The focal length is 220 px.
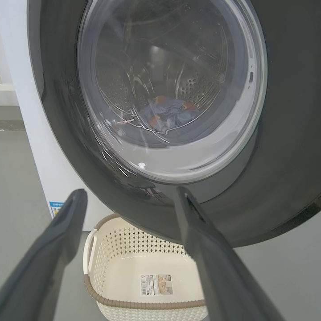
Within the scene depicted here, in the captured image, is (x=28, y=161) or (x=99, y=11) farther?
(x=28, y=161)

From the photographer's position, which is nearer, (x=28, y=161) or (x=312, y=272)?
(x=312, y=272)

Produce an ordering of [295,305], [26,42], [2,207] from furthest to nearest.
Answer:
[2,207] > [295,305] > [26,42]

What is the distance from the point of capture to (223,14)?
342mm

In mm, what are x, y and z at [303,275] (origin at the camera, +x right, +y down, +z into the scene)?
(341, 275, 548)

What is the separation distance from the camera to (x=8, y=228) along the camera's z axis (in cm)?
58.2

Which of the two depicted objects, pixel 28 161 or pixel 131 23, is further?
pixel 28 161

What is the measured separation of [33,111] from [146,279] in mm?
447

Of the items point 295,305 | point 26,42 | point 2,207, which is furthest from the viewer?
point 2,207

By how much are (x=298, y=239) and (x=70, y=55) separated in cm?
72.5

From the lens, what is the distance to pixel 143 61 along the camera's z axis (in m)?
0.40

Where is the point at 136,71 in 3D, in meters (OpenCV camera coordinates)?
(-0.046, -0.169, 0.403)

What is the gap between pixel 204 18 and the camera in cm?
35.5

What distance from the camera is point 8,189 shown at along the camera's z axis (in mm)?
700

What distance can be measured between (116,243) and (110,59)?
1.396ft

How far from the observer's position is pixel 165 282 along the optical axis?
51.3cm

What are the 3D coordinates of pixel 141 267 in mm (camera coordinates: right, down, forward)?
(-48, 266, 538)

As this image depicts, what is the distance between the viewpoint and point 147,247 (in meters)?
0.57

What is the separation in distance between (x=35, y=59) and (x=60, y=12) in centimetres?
8.0

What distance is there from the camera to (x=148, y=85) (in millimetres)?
419

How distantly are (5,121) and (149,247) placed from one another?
2.984 feet

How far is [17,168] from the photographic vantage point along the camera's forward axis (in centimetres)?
78.8

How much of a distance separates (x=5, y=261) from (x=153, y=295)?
37.5 cm
